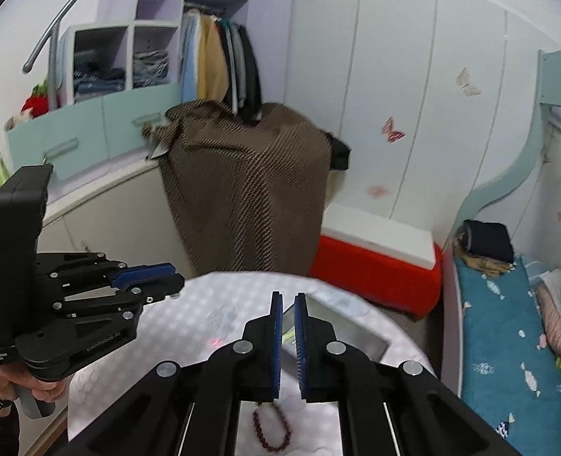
depth to the point at x=338, y=70: 107.4 cm.
the point at x=296, y=101 depth estimate: 125.6 cm.
closer to viewer the point at x=489, y=212 vs the point at x=93, y=341: The point at x=93, y=341.
nearest pick (the point at x=221, y=134, the point at x=230, y=369): The point at x=230, y=369.
straight-line distance the point at x=93, y=341 to the point at x=230, y=369: 9.5 cm.
viewer distance to the point at x=428, y=342: 103.7 cm.
3D distance between the point at x=338, y=70 and the point at x=428, y=342: 151.8 cm.
the point at x=221, y=134–the point at x=489, y=212 distance: 137.5 cm.
